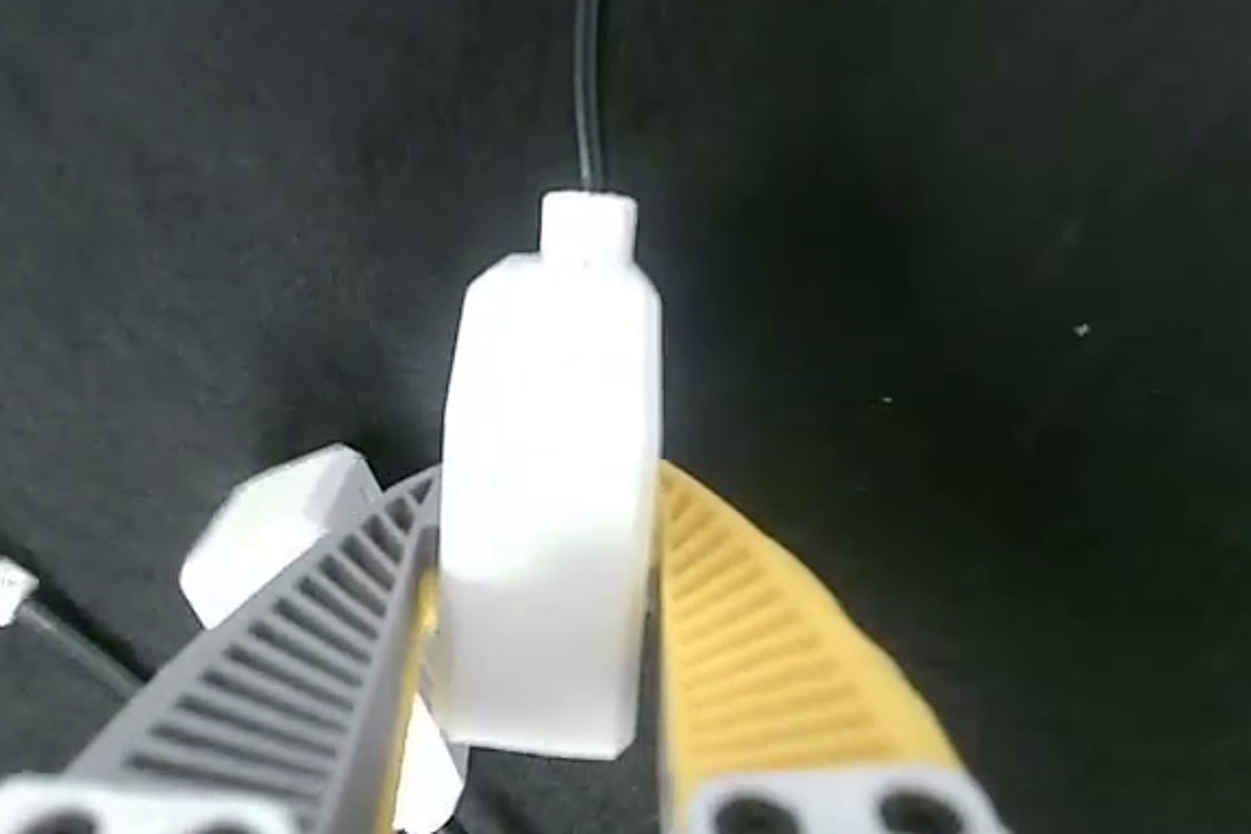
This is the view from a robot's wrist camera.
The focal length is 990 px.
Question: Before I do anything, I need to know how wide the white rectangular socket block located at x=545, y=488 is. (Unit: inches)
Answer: approximately 0.9 inches

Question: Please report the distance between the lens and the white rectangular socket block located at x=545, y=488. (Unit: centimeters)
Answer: approximately 9.9 centimeters

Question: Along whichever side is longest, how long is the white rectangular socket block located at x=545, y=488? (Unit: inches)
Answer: approximately 2.3 inches

